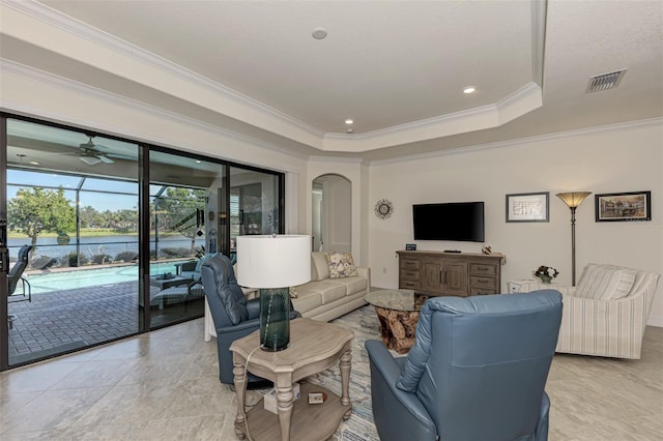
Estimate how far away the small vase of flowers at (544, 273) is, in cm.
392.6
